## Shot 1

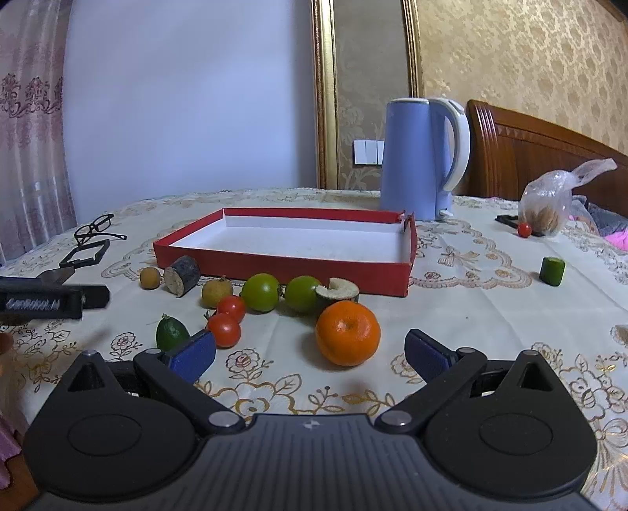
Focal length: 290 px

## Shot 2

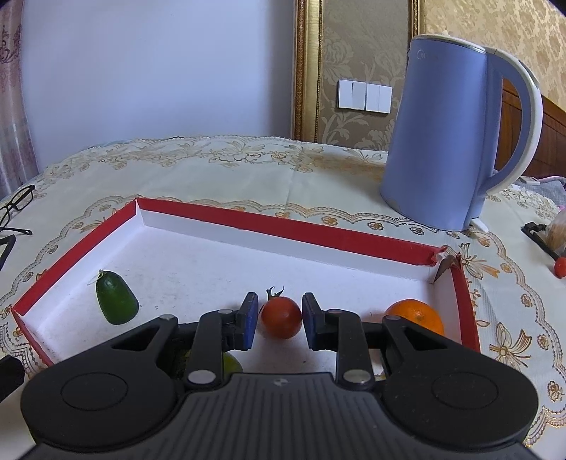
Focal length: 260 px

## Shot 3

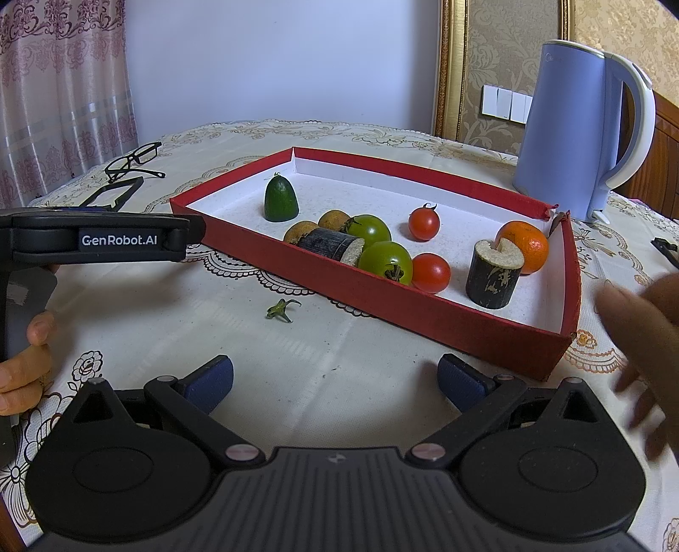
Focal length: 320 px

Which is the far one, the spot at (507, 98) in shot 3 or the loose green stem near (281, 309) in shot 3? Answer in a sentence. Comparing how far the spot at (507, 98) in shot 3 and the loose green stem near (281, 309) in shot 3 are from the camera, the farther is the spot at (507, 98) in shot 3.
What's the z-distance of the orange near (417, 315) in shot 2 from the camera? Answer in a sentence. The picture puts the orange near (417, 315) in shot 2 at a depth of 140 millimetres.
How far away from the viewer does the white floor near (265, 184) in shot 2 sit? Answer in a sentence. Measured from the camera, the white floor near (265, 184) in shot 2 is 364 millimetres away.
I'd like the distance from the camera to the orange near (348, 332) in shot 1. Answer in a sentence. The estimated depth of the orange near (348, 332) in shot 1 from the camera is 183 millimetres.
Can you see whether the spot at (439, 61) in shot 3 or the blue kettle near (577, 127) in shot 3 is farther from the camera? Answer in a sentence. When the spot at (439, 61) in shot 3 and the blue kettle near (577, 127) in shot 3 are compared by camera distance, the farther is the spot at (439, 61) in shot 3.
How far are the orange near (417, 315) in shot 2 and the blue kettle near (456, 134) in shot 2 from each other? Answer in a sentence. The estimated distance from the blue kettle near (456, 134) in shot 2 to the orange near (417, 315) in shot 2 is 206 millimetres.
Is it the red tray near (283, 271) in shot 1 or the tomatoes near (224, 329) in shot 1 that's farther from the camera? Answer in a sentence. Seen from the camera, of the red tray near (283, 271) in shot 1 and the tomatoes near (224, 329) in shot 1 the further one is the red tray.
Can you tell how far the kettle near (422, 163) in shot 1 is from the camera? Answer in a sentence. The z-distance from the camera to the kettle near (422, 163) in shot 1 is 479 millimetres.
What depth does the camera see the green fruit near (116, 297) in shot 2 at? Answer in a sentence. The camera is separated from the green fruit near (116, 297) in shot 2 by 157 millimetres.
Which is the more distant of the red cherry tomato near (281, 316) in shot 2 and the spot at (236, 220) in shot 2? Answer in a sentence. When the red cherry tomato near (281, 316) in shot 2 and the spot at (236, 220) in shot 2 are compared by camera distance, the farther is the spot at (236, 220) in shot 2.
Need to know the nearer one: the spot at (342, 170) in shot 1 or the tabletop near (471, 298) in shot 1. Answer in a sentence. Of the spot at (342, 170) in shot 1 and the tabletop near (471, 298) in shot 1, the shallower in depth is the tabletop near (471, 298) in shot 1.
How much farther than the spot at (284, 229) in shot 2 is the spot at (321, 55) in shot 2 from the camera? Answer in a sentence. The depth offset of the spot at (321, 55) in shot 2 relative to the spot at (284, 229) in shot 2 is 403 millimetres.
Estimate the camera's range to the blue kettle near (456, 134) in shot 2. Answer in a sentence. The blue kettle near (456, 134) in shot 2 sits 222 millimetres from the camera.
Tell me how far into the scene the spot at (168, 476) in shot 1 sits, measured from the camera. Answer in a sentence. Measured from the camera, the spot at (168, 476) in shot 1 is 37 millimetres away.
